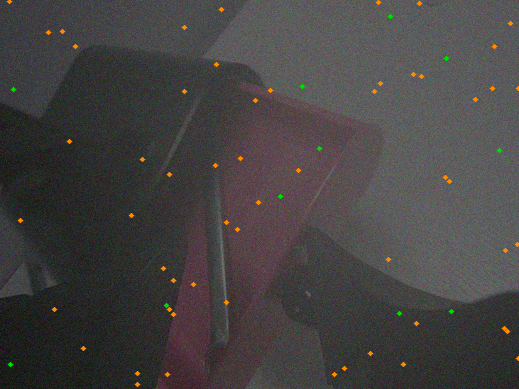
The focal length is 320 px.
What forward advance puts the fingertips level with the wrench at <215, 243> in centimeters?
1.4
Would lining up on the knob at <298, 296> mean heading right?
Yep
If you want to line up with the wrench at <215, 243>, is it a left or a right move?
left
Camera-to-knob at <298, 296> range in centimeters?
15.0
